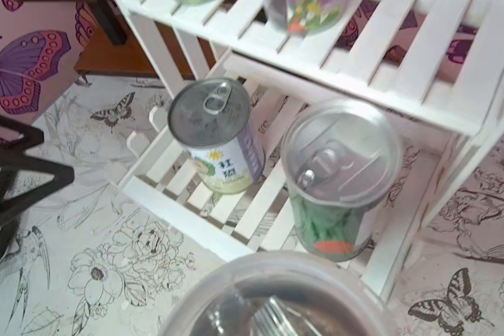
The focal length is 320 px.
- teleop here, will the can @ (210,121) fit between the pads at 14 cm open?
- Yes.
